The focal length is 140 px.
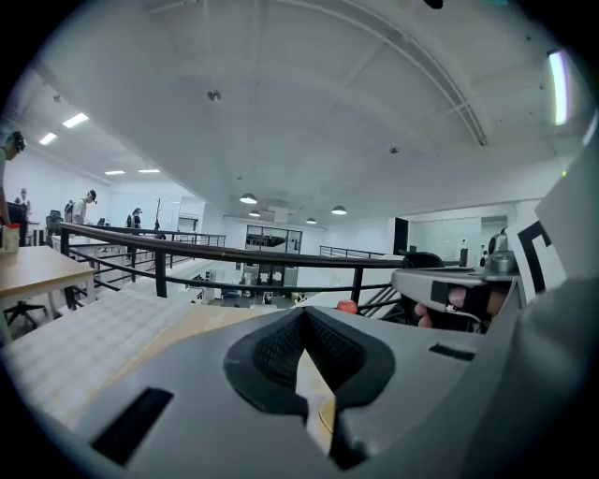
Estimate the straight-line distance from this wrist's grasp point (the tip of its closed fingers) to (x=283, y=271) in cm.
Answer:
819.4

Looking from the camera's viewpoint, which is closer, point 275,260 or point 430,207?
point 275,260

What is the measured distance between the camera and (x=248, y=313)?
57.7 cm

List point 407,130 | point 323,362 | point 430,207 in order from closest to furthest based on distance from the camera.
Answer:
1. point 323,362
2. point 407,130
3. point 430,207

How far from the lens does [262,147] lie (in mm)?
3232

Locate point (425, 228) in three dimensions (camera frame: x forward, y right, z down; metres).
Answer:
(4.242, 4.586, -0.312)

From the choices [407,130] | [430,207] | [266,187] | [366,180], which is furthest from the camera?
[266,187]

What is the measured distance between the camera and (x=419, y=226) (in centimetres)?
444.9

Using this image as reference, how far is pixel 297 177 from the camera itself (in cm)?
458.5

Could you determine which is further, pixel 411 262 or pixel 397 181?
pixel 397 181

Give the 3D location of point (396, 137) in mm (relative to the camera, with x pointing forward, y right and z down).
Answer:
(2493, 2188, -2290)

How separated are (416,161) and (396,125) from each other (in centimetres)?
147.0

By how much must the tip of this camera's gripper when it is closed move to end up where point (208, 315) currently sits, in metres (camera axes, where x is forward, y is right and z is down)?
(0.376, -0.398, 0.278)

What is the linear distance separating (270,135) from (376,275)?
3936 mm

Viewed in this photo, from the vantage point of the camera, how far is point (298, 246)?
303.02 inches

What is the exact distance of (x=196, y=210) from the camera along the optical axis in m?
4.66

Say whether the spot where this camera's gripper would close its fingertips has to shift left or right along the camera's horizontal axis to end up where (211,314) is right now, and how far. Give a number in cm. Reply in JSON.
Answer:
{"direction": "left", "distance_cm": 38.7}

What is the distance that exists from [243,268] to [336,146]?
7028mm

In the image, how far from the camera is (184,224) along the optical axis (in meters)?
4.58

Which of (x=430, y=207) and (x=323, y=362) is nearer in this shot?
(x=323, y=362)

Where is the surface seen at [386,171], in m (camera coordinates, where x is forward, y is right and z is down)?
(3.727, 2.593, -2.010)

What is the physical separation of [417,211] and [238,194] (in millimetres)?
6401

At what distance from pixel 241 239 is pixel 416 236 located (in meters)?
7.76

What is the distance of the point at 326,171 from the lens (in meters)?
4.19

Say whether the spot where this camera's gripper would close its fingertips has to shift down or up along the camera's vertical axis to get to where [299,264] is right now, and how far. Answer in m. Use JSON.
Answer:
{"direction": "down", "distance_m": 0.122}

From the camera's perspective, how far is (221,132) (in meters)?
2.58

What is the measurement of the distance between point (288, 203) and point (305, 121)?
13.907 feet
